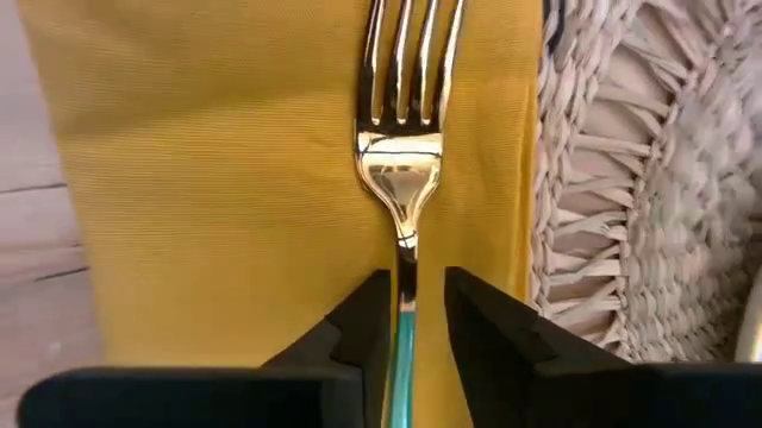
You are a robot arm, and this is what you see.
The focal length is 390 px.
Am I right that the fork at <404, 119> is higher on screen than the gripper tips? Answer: yes
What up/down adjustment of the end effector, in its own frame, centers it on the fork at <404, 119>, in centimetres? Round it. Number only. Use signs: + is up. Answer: 5
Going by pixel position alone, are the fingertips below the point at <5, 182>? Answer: yes
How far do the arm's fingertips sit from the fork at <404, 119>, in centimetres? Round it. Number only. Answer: 5
